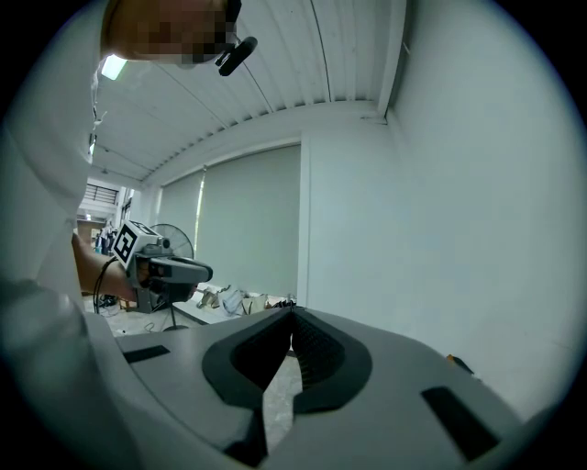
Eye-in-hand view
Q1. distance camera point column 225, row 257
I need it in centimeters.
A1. The depth is 172.3 cm.

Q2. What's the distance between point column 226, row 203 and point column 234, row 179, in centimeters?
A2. I'd say 37.4 cm.

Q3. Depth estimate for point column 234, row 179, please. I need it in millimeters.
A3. That's 1859 mm.

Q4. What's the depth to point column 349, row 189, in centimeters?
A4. About 135.8 cm.

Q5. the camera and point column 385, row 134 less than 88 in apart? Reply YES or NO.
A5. YES.

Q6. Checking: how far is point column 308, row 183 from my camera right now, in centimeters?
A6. Looks like 147.2 cm.

